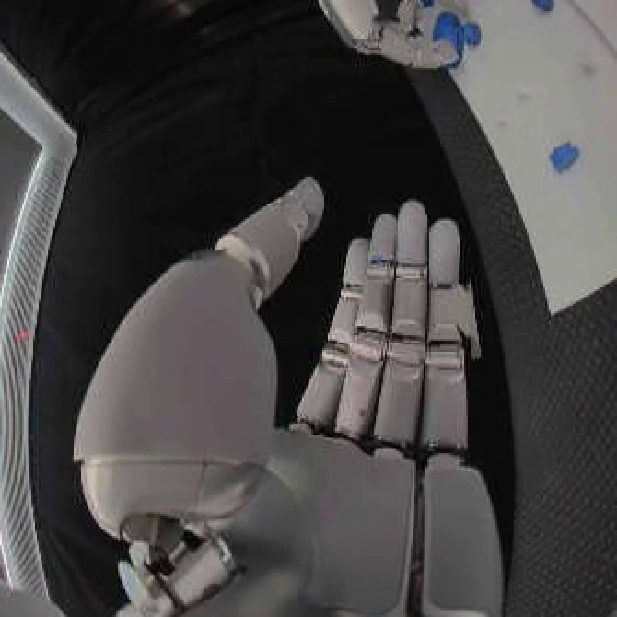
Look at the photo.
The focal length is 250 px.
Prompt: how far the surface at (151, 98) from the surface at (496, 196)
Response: Straight line: 1.558 meters.

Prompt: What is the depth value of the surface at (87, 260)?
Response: Looks like 0.766 meters.

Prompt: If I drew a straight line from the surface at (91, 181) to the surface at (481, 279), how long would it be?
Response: It's about 1.538 meters.

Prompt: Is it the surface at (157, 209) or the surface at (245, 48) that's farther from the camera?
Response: The surface at (245, 48) is the farther one.

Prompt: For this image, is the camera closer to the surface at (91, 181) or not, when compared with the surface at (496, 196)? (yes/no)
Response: No

